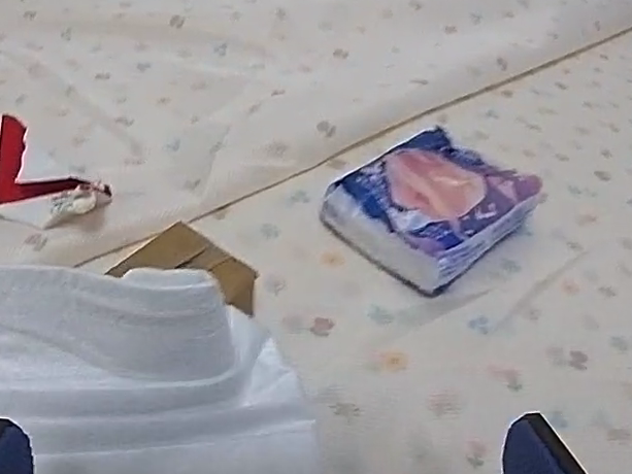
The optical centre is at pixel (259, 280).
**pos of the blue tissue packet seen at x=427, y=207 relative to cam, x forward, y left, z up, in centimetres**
(21.4, -5.6, 1.5)

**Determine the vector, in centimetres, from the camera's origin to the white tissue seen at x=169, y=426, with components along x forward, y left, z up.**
(15.1, 2.3, -4.3)

